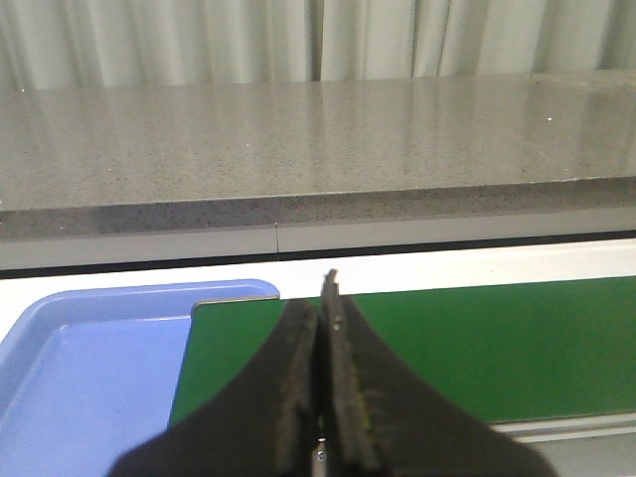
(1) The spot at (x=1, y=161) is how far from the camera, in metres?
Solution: I'd say 0.710 metres.
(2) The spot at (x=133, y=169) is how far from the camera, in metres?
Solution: I'd say 0.672 metres.
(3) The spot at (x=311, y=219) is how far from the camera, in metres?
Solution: I'd say 0.612 metres.
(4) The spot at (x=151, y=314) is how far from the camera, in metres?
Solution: I'd say 0.529 metres.
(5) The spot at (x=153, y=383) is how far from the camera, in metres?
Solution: I'd say 0.450 metres.
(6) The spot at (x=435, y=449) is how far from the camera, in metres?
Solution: I'd say 0.061 metres.
